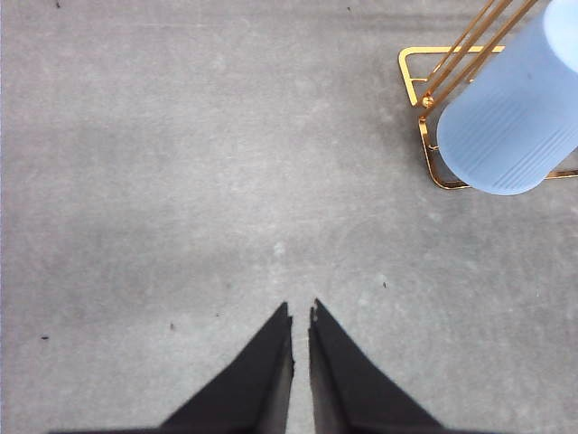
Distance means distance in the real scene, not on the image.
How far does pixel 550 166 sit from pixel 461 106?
0.067m

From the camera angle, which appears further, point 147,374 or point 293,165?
point 293,165

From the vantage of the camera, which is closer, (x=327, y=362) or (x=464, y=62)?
(x=327, y=362)

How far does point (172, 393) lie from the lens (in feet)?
0.823

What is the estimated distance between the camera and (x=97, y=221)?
274mm

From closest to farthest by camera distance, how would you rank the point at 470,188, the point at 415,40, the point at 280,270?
the point at 280,270 → the point at 470,188 → the point at 415,40

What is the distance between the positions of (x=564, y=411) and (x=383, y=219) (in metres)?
0.186

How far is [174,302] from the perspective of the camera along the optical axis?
0.267 metres

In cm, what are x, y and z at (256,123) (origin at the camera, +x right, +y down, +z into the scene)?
(-3.5, -7.2, 31.8)

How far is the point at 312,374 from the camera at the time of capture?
105 mm

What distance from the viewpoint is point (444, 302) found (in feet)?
0.987

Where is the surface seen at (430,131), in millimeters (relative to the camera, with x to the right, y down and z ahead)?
(108, -71, 342)

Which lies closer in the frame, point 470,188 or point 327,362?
point 327,362

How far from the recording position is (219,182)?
11.74 inches

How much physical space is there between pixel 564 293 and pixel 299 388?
0.718 ft

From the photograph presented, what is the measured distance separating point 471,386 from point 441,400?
0.084ft

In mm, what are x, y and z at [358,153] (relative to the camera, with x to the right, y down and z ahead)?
(46, -50, 326)

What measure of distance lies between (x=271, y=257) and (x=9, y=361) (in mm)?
167

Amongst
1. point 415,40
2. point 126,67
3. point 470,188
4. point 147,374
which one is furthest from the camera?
point 415,40

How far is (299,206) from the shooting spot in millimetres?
303

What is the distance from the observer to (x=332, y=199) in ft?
1.018

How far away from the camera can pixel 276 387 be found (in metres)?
0.084

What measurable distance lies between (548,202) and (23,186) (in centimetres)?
39.6
